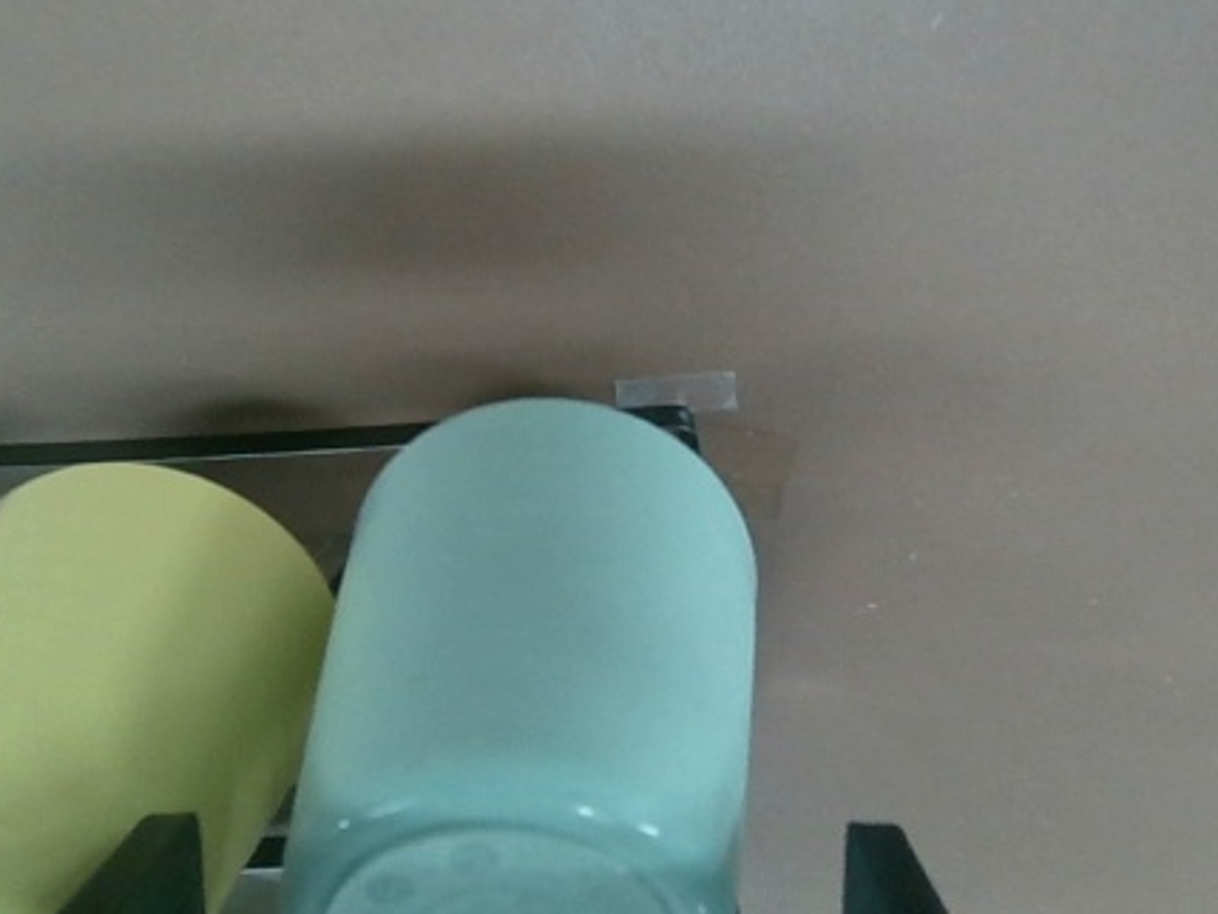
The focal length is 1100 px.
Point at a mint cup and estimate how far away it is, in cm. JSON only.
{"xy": [529, 745], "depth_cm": 13.4}
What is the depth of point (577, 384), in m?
0.279
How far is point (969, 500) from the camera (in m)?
0.289
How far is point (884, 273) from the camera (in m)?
0.268
